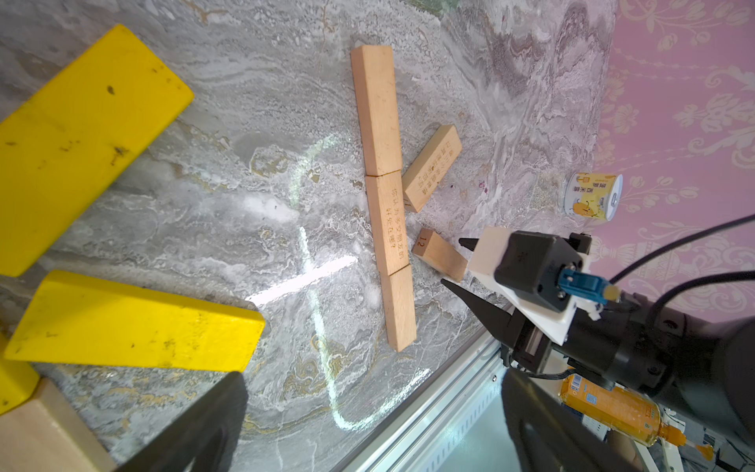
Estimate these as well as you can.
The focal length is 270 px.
Operator: how far sideways is the tan wood building block at pixel [439, 154] from the tool tip
(Unit: centimeters) Round it.
Robot: right 5 centimeters
Operator: Euclidean distance, fingertips → the plain wooden bar at pixel [371, 59] (centimeters)? Round it.
Robot: about 17 centimeters
Operator: Before grasping, in my camera's picture, do I need to go up or down to point straight at the tan wood building block at pixel [439, 154]?
Robot: up
Operator: What is the projected distance from the fingertips to the tan wood building block at pixel [439, 154] along the approach direction (centimeters)? Round it.
Robot: about 16 centimeters
